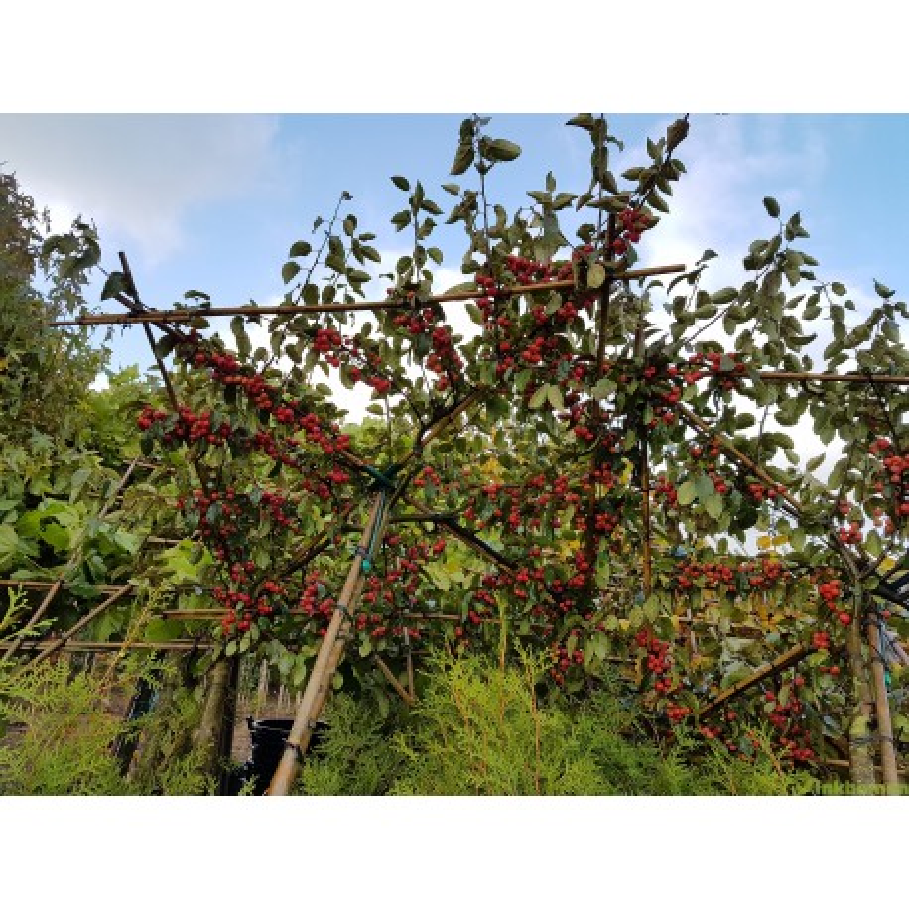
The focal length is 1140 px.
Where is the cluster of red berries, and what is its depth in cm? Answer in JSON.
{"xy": [185, 425], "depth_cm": 287.9}
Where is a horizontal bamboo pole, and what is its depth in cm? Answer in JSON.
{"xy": [334, 306], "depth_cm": 269.6}
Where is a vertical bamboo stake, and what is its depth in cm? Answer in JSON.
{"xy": [326, 663], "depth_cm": 252.6}
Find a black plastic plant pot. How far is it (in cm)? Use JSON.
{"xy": [266, 753], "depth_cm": 332.8}
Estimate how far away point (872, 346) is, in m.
2.715
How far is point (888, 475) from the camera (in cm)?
262.7
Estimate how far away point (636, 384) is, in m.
2.709
